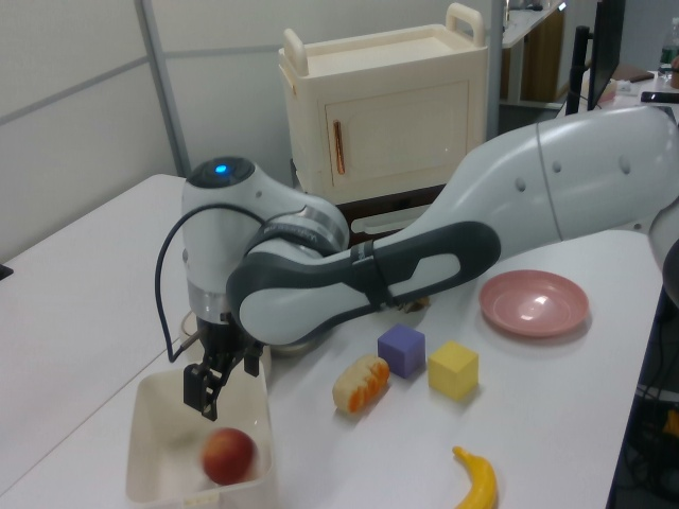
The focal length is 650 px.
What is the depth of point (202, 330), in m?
0.760
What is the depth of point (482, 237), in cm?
54.4
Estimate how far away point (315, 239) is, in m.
0.631
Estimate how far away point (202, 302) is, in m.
0.716
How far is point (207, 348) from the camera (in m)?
0.771
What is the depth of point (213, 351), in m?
0.769
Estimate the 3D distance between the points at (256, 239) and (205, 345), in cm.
19.1
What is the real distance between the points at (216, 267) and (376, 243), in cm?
19.8
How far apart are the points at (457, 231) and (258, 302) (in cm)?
18.7
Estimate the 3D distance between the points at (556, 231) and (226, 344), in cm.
39.6
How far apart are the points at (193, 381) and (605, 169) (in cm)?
50.5
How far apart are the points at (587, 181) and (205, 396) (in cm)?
49.9
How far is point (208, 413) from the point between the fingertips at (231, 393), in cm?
5.7
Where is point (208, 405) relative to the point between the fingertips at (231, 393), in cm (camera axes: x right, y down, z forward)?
-1.9, 0.2, -6.0
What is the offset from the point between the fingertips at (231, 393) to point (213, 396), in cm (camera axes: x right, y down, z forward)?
-1.1, -1.2, -6.8
